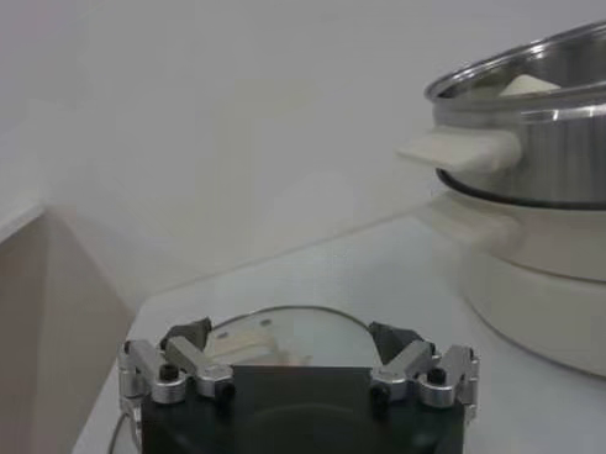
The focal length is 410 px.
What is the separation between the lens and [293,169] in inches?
24.48

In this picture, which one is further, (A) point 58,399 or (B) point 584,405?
(A) point 58,399

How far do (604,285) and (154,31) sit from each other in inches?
22.08

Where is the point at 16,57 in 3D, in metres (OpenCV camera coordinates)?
(-0.391, -0.232, 0.525)

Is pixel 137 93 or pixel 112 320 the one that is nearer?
pixel 137 93

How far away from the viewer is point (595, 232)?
0.263 meters

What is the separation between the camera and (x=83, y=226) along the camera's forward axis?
61.9cm

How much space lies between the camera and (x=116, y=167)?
0.591m

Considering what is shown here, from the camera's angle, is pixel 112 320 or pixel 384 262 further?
pixel 112 320

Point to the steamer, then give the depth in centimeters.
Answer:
[570,136], 24.7 centimeters

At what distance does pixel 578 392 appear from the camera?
31.7 centimetres

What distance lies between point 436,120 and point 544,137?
0.104m

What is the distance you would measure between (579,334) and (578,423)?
62 millimetres

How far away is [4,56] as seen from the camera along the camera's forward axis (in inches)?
20.59

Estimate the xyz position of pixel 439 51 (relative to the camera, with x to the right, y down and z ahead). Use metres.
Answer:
(0.190, -0.246, 0.580)

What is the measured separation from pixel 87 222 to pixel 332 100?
42.2cm

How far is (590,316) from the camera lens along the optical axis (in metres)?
0.294

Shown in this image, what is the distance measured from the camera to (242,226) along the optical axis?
64.7 cm
